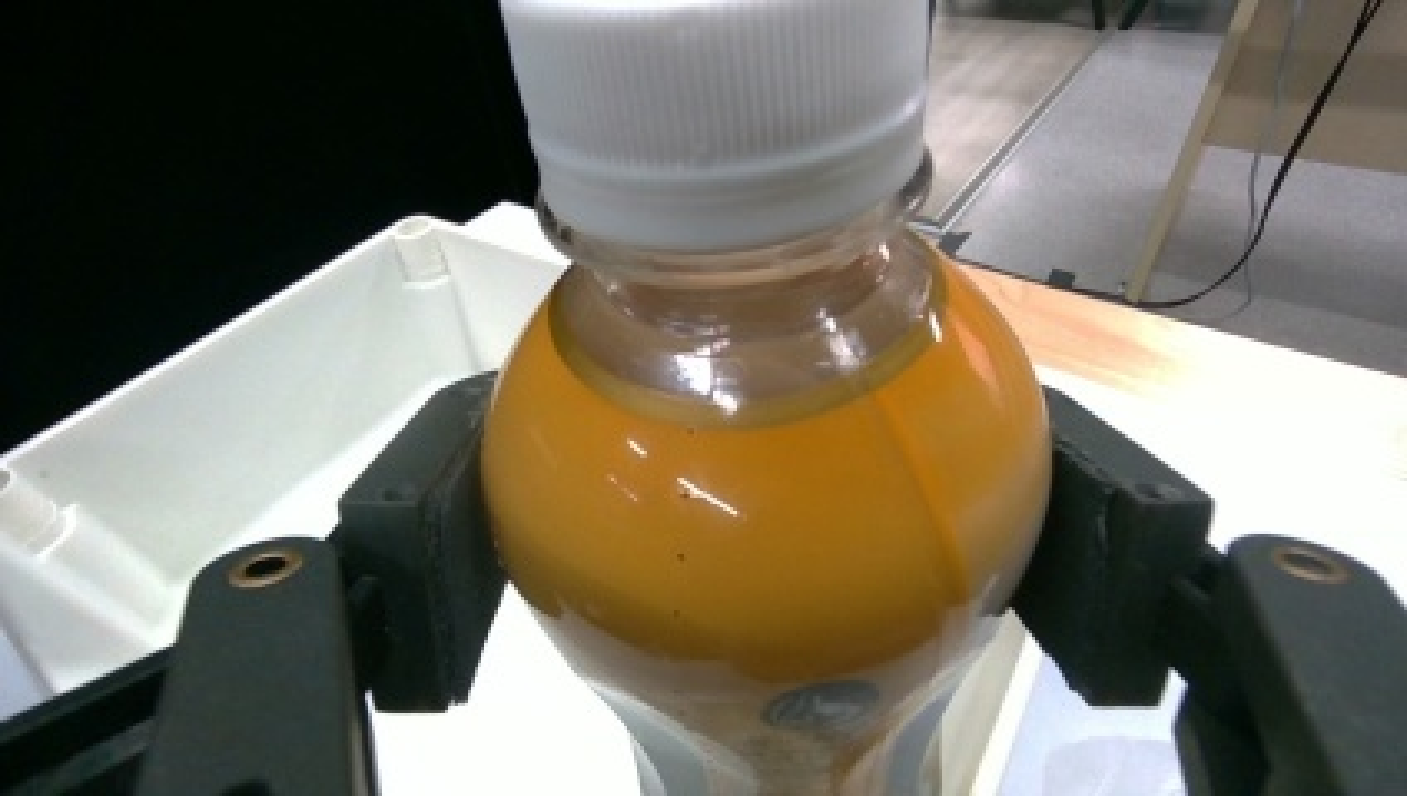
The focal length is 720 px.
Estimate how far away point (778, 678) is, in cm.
6.6
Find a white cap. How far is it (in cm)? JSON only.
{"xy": [725, 111], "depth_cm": 5.4}
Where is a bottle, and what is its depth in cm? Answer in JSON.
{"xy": [768, 436], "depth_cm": 6.4}
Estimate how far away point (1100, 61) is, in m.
2.385
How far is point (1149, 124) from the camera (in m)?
2.005
